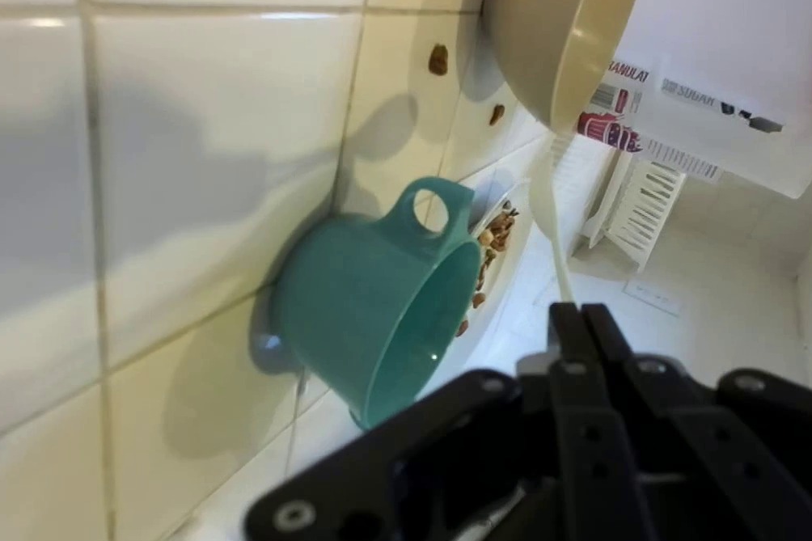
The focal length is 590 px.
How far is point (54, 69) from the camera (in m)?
0.131
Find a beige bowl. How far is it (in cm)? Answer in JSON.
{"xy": [553, 23], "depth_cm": 27.7}
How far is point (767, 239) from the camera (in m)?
1.527
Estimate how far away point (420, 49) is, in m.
0.273
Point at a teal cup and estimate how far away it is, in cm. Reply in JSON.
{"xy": [377, 280], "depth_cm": 23.5}
